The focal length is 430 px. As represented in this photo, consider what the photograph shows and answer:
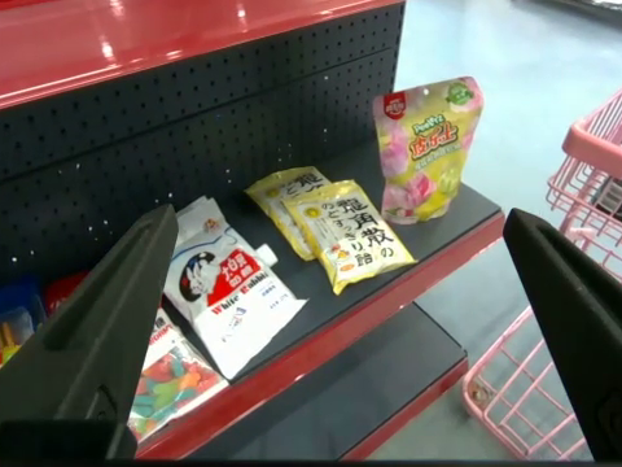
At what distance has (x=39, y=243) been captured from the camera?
56.1cm

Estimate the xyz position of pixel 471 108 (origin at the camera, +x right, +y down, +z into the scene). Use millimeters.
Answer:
(228, -177, 602)

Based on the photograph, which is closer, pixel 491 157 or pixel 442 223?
pixel 442 223

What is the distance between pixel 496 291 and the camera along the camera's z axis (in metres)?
1.127

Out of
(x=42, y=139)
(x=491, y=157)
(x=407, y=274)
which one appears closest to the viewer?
(x=42, y=139)

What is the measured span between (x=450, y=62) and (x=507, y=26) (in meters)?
0.566

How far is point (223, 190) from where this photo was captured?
0.694 meters

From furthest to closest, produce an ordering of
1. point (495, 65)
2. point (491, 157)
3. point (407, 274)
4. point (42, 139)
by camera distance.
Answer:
point (495, 65), point (491, 157), point (407, 274), point (42, 139)

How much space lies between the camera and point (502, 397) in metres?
0.830

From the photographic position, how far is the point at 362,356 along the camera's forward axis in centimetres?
90.0

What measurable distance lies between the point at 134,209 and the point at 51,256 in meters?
0.126

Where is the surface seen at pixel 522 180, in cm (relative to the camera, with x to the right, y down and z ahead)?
(84.8, -20.8, 168.7)

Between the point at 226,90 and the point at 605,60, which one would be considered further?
the point at 605,60

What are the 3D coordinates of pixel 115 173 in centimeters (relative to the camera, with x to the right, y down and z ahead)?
(-26.5, -8.1, 57.2)

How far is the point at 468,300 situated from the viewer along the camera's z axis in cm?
110.5

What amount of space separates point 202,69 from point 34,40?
40.9 centimetres

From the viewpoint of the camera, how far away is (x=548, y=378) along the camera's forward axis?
3.127 ft

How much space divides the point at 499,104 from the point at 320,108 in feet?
5.496

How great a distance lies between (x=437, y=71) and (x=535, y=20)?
3.113ft

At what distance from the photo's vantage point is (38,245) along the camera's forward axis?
22.13 inches

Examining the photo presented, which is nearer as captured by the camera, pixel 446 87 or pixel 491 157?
pixel 446 87

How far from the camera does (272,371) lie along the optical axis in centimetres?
50.8

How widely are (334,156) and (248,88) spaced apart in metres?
0.233
